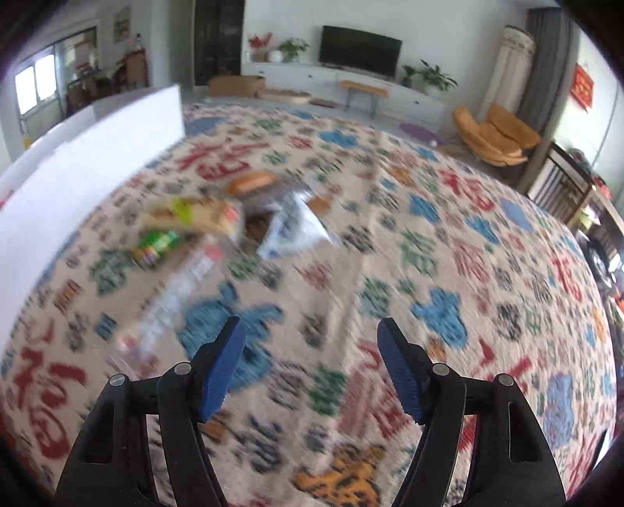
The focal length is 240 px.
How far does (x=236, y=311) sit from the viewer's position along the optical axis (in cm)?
16.6

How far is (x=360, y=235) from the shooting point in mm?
228

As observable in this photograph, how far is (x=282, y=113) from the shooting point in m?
0.44

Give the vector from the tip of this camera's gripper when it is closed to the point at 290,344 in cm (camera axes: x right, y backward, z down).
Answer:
(-1.3, -2.6, 2.2)

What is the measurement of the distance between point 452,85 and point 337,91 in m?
1.28

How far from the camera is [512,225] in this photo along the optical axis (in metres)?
0.29

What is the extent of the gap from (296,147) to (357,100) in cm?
237.2

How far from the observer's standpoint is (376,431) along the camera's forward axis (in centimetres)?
12.0

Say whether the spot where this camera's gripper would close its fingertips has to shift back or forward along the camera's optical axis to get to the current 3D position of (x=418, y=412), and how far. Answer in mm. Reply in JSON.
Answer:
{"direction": "back", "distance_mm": 71}

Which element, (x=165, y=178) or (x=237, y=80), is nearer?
(x=165, y=178)

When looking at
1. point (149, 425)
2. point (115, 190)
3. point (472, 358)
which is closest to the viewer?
point (149, 425)

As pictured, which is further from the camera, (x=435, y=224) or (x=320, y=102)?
(x=320, y=102)

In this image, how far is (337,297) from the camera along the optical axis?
7.19 inches

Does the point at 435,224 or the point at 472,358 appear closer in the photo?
the point at 472,358

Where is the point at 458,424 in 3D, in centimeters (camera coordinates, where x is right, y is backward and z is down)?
(4.0, -4.4, 4.5)

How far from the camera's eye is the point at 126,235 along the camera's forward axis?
19.7 cm

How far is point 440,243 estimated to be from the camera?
0.775ft

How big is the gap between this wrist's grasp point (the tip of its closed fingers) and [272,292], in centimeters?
5.9

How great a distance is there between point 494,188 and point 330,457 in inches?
20.69

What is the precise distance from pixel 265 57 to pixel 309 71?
0.62 meters

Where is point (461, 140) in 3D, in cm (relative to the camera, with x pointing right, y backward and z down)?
(122.9, -147.2, -94.6)

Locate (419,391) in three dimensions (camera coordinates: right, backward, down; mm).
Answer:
(35, -62, 42)

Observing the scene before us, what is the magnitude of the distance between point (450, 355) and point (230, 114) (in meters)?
0.54

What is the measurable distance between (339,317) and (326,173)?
7.64 inches

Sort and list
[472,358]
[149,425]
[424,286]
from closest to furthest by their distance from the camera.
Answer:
[149,425], [472,358], [424,286]

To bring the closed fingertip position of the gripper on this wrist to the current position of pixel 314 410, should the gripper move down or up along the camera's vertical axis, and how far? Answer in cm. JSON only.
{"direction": "down", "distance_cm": 5.8}

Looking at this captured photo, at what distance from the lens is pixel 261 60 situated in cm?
210.8
